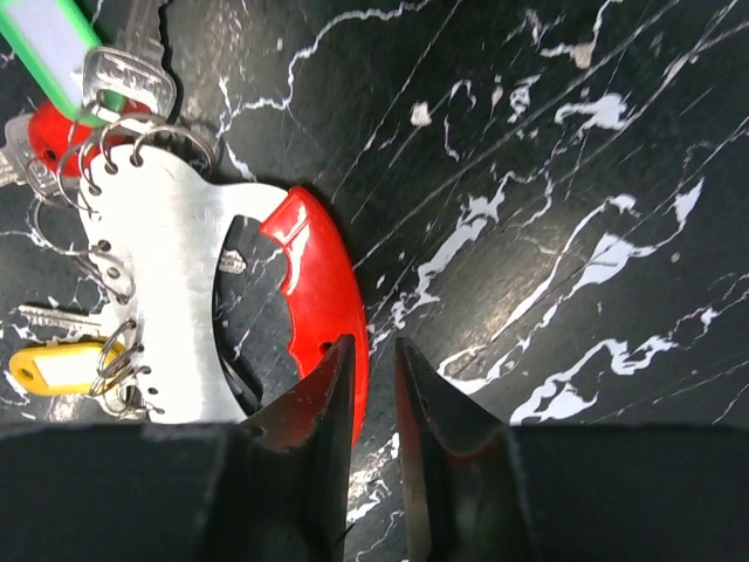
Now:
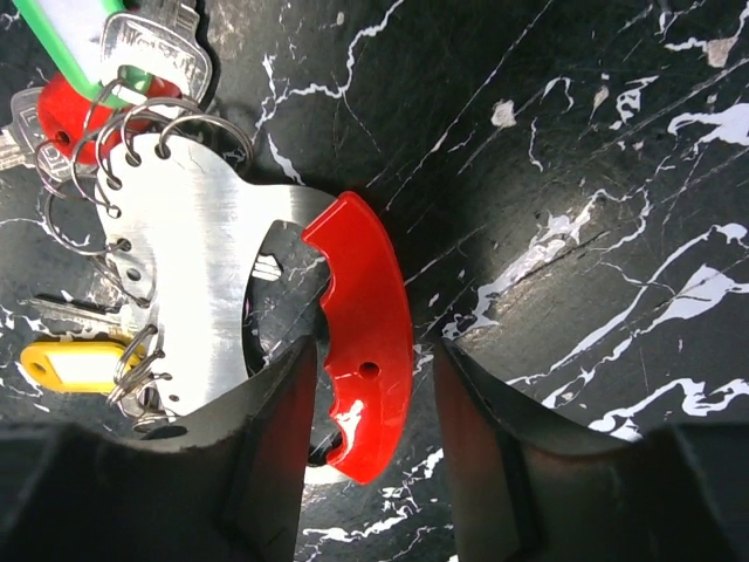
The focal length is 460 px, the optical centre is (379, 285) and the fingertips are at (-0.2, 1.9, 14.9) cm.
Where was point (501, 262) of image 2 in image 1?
[434, 243]
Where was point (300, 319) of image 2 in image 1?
[265, 308]
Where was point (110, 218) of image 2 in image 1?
[92, 222]
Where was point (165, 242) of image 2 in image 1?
[141, 242]
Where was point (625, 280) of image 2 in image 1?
[542, 252]
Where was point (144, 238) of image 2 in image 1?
[122, 239]
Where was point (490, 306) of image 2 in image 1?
[430, 283]
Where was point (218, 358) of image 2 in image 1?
[193, 349]
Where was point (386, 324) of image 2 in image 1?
[341, 307]
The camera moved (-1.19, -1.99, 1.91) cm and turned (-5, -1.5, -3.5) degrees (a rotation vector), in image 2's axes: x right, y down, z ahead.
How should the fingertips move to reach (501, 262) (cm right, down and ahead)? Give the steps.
In image 1: (434, 243)
Lens distortion: small
With the camera's turn undone = (434, 243) rotated by (5, 1.5, 3.5) degrees = (451, 206)
Parallax in y = 206 - 262 = -56 px
Pixels from centre = 206 - 285 = -79 px
Depth = (focal length · move down - pixels from centre · move ahead) / parallax = (460 · (-1.99) - (-79) · 1.91) / (-56) = (-915.4 - (-150.89)) / (-56) = -764.51 / (-56) = 13.7 cm
Right of the camera = (x - centre x) · depth / focal length = (501 - 379) · 13.7 / 460 = 3.6 cm
Down from the camera = (y - centre y) · depth / focal length = (262 - 285) · 13.7 / 460 = -0.7 cm
From the fingertips = (right, down, depth) - fingertips = (3.6, -0.7, 13.7) - (-0.2, 1.9, 14.9) = (3.8, -2.6, -1.2) cm
Would closing now pinch that exact spot? no
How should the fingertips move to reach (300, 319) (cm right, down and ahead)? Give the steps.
In image 1: (265, 308)
Lens distortion: small
With the camera's turn undone = (265, 308) rotated by (5, 1.5, 3.5) degrees = (278, 261)
Parallax in y = 261 - 319 = -58 px
Pixels from centre = 261 - 285 = -24 px
Depth = (focal length · move down - pixels from centre · move ahead) / parallax = (460 · (-1.99) - (-24) · 1.91) / (-58) = (-915.4 - (-45.84)) / (-58) = -869.56 / (-58) = 15.0 cm
Right of the camera = (x - centre x) · depth / focal length = (300 - 379) · 15.0 / 460 = -2.6 cm
Down from the camera = (y - centre y) · depth / focal length = (319 - 285) · 15.0 / 460 = 1.1 cm
From the fingertips = (right, down, depth) - fingertips = (-2.6, 1.1, 15.0) - (-0.2, 1.9, 14.9) = (-2.4, -0.8, 0.1) cm
Would closing now pinch that exact spot? maybe
